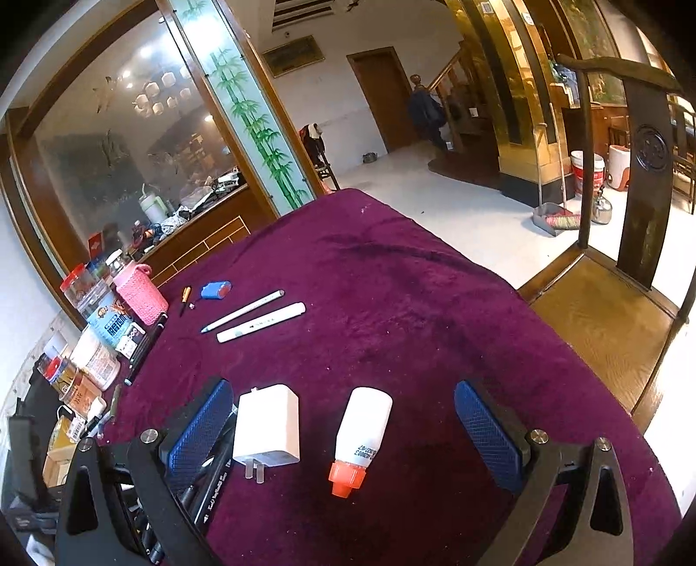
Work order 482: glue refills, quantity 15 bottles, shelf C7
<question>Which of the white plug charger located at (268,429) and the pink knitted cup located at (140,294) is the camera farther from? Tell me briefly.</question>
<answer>The pink knitted cup is the farther one.</answer>
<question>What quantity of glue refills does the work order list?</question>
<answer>The work order lists 15 bottles of glue refills.</answer>
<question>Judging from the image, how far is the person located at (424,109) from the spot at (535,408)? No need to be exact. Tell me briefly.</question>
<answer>Just about 3038 mm.</answer>
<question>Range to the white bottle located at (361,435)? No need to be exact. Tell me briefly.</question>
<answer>It's 141 mm away.</answer>
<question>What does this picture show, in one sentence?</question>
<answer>A gripper reaches over a table with a dark purple cloth and assorted small household items on it, in a room with a wooden chair and a staircase.</answer>
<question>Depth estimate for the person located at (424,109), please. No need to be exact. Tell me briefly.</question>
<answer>Close to 2201 mm.</answer>
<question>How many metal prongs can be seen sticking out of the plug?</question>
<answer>Two prongs</answer>
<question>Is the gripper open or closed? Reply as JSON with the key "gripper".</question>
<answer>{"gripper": "open"}</answer>
